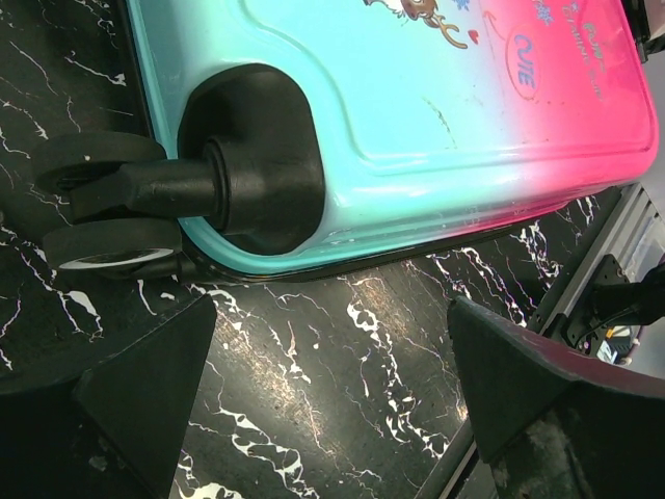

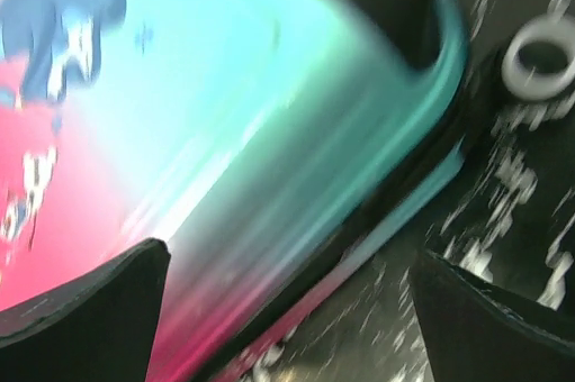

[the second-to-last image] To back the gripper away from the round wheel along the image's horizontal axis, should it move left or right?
right

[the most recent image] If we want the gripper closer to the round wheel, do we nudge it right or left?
right

